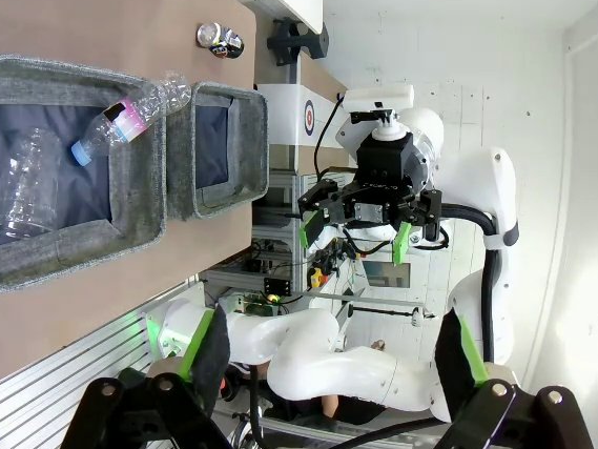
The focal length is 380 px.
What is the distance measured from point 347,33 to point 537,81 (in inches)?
69.15

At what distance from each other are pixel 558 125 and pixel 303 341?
3.049 m

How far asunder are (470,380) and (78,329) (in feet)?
1.694

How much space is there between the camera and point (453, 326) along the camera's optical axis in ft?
0.397

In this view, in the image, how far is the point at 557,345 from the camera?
256.0 cm

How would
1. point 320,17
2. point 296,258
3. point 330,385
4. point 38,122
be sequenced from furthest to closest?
point 296,258 > point 320,17 > point 330,385 > point 38,122

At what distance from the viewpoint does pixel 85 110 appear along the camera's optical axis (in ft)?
1.429

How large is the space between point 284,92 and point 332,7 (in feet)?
6.380

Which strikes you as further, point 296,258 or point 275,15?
point 275,15

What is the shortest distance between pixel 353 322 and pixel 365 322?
0.109 m

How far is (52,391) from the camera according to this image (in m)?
0.532

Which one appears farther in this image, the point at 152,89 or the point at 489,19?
the point at 489,19

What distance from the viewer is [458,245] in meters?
3.039

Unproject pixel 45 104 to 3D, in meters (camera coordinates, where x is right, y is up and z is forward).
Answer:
(-0.306, 0.143, 0.373)

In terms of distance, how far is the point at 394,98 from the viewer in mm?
375

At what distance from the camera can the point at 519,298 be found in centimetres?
303.2

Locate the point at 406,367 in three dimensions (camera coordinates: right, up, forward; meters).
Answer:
(0.212, -0.285, 0.705)

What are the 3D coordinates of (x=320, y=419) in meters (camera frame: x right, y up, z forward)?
(0.132, -1.315, 2.355)

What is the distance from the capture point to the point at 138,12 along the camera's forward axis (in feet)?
1.627

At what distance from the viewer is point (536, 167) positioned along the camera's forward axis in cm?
276.8

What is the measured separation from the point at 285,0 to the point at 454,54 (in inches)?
94.70

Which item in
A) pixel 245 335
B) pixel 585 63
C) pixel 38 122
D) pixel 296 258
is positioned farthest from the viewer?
pixel 585 63

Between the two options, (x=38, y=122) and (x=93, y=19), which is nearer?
(x=38, y=122)
